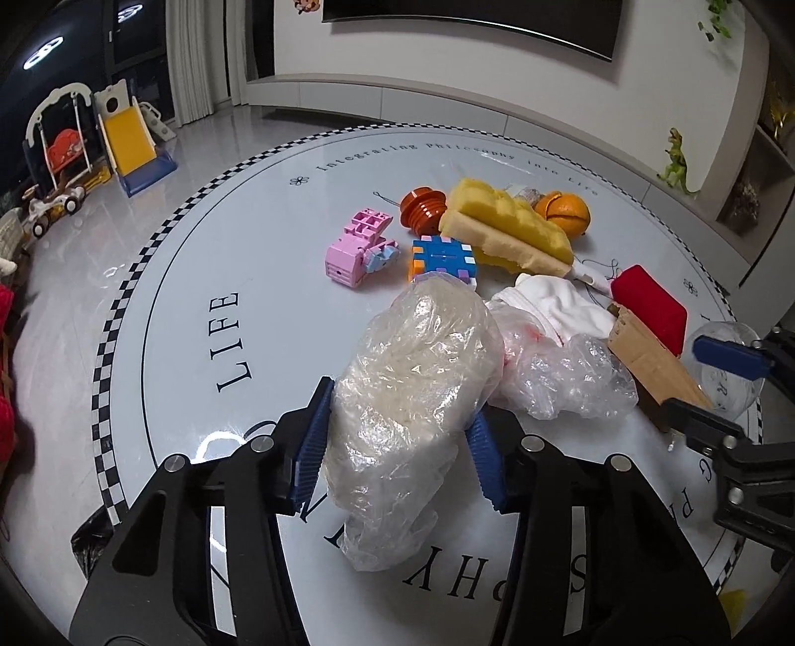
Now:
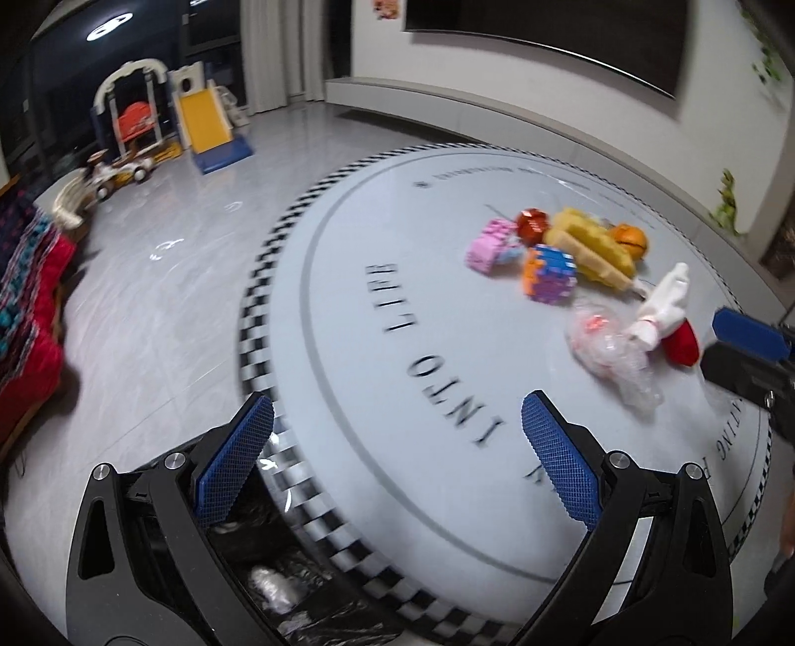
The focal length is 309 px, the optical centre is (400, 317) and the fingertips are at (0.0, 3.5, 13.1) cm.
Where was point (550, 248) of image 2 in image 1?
[440, 239]
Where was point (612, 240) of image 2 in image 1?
[536, 216]
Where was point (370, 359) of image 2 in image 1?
[197, 425]
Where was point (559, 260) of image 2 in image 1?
[453, 255]
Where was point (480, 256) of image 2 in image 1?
[339, 266]
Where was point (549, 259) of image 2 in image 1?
[435, 256]
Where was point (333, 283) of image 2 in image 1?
[173, 326]
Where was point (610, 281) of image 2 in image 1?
[538, 271]
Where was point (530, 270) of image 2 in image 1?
[412, 275]
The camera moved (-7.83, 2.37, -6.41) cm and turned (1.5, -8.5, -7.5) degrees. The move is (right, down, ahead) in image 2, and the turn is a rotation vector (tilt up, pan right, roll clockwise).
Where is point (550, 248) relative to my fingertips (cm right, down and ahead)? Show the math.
In image 1: (440, 239)
Lens distortion: too large to triangulate
Estimated depth: about 25.8 cm
Right of the camera: about 13.9 cm
Down from the camera: about -6.5 cm
Offset = (right, down, depth) - fingertips = (13.9, -6.5, 25.8) - (0.0, 3.5, 13.1) = (13.9, -10.0, 12.7) cm
Between the fingers? no
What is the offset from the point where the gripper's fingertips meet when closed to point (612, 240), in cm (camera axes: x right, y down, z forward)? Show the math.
In image 1: (536, 216)
Lens distortion: too large to triangulate
Estimated depth: about 24.9 cm
Right of the camera: about 21.3 cm
Down from the camera: about -7.7 cm
Offset = (right, down, depth) - fingertips = (21.3, -7.7, 24.9) - (0.0, 3.5, 13.1) = (21.3, -11.2, 11.8) cm
Between the fingers? no
